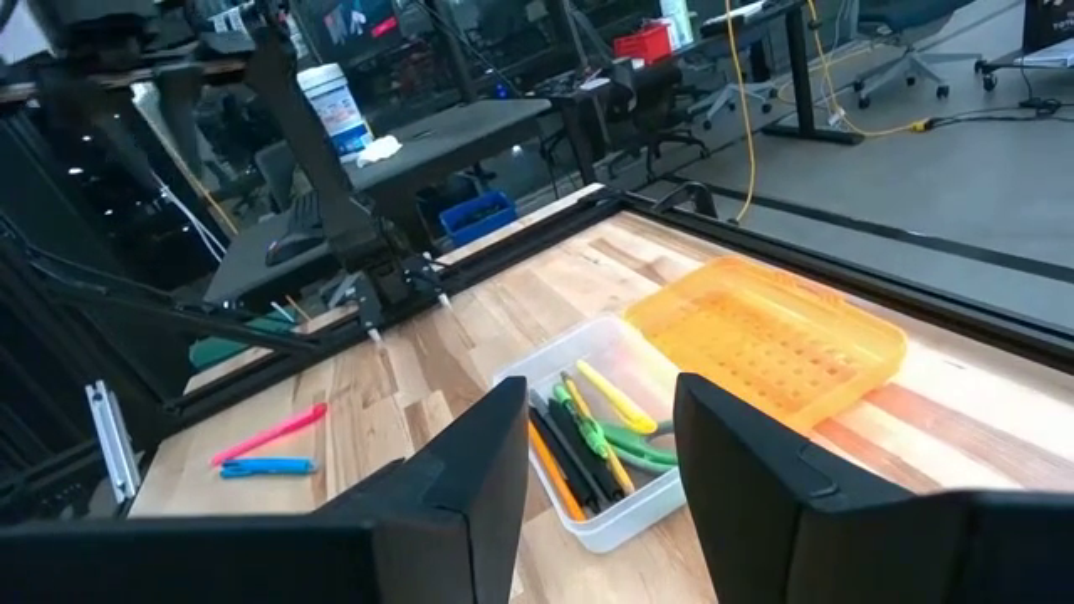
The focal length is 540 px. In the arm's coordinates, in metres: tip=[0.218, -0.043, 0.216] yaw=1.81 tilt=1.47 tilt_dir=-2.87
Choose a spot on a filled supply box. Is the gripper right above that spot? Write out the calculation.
Filled supply box: at (586, 440)
Spot straight below the gripper: below the image
Error right in the image ≈ -0.058 m
Error up in the image ≈ 0.231 m
Image right, in the arm's axes = (cos(yaw), sin(yaw)) = (cos(1.81), sin(1.81)) = (-0.237, 0.972)
Image up, in the arm's axes = (-sin(yaw), cos(yaw)) = (-0.972, -0.237)
Move = error right * image right + error up * image up = -0.058 * (-0.237, 0.972) + 0.231 * (-0.972, -0.237) = (-0.211, -0.111) m
New position = tip + move = (0.218, -0.043) + (-0.211, -0.111) = (0.007, -0.154) m
Length of the move = sqrt((-0.211)^2 + (-0.111)^2) = 0.238 m
Lined up (within 0.02 m)? 0.238 >= 0.02, so no
